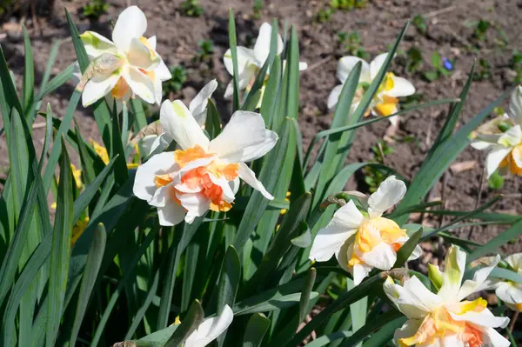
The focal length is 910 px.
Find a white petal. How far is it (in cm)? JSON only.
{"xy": [240, 136], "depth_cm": 55.9}
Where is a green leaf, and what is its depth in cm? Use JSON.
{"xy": [441, 160], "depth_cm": 73.3}
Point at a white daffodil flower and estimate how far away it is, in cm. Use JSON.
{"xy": [202, 164], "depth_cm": 54.8}
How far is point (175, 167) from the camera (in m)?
0.56
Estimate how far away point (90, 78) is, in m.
0.64
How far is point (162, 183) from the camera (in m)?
0.56
